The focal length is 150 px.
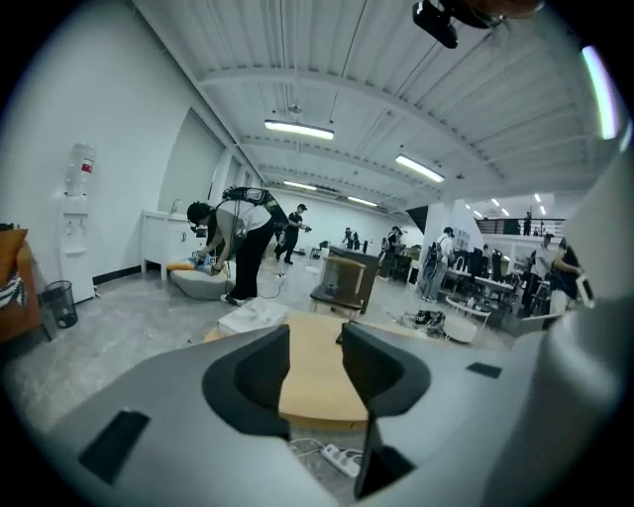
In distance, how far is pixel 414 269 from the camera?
380.1cm

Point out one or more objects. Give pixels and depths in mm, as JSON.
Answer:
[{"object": "person", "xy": [233, 244], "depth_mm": 1296}, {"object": "tabletop", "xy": [315, 386], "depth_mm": 318}]

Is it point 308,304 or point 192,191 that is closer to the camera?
point 308,304

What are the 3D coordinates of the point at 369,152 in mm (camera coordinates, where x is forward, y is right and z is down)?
(2857, 1181, -2237)

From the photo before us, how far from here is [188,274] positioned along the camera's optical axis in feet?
4.128

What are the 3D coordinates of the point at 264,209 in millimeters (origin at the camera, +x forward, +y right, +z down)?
(1339, -494, -418)

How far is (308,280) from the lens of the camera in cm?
291.6

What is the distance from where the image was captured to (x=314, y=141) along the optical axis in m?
2.838

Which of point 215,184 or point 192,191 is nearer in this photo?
point 192,191

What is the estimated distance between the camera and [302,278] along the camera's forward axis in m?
2.952

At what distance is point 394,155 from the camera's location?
2688 mm

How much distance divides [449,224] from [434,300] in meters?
2.170

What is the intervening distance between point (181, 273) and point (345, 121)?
3.214 metres

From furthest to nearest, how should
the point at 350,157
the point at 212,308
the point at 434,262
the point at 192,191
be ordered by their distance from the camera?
the point at 350,157, the point at 434,262, the point at 192,191, the point at 212,308

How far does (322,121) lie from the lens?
2.150 meters

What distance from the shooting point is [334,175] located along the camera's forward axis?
4.425 meters

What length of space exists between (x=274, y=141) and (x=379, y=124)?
2.316 metres

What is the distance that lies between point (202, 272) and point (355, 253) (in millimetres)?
1710
